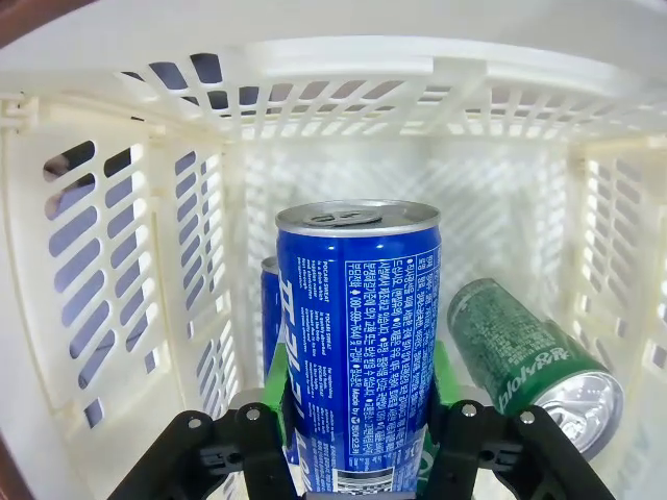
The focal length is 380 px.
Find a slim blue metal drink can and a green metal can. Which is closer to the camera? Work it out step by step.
Slim blue metal drink can: pixel (356, 344), depth ~ 10.2 cm
Green metal can: pixel (532, 354), depth ~ 13.1 cm
Comparison: 10.2 < 13.1
Closer to the camera: slim blue metal drink can
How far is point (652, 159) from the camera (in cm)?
13.5
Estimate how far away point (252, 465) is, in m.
0.083
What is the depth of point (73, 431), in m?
0.091
